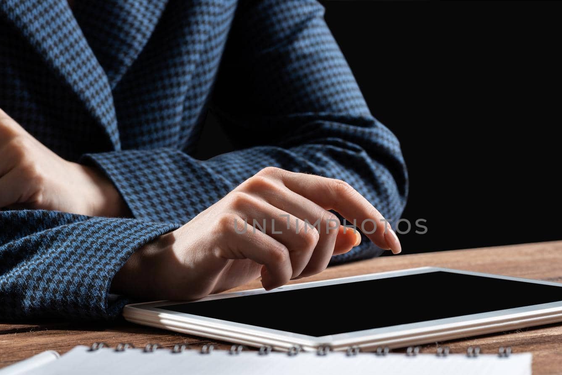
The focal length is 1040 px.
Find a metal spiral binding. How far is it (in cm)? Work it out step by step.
Location: (298, 348)
Edges: (90, 348), (510, 352)
Size in the image = √((510 - 90)² + (352 - 348)²) = 420 px
Actual size ≈ 18.6 cm
Distance = focal length · actual size / size in the image = 1040 · 18.6 / 420 = 46.1 cm
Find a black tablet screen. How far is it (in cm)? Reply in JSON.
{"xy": [378, 301], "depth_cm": 58.9}
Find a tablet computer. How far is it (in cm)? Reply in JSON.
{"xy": [381, 311], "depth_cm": 55.9}
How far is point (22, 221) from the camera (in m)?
0.655
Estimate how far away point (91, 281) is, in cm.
59.4
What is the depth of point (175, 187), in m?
0.773
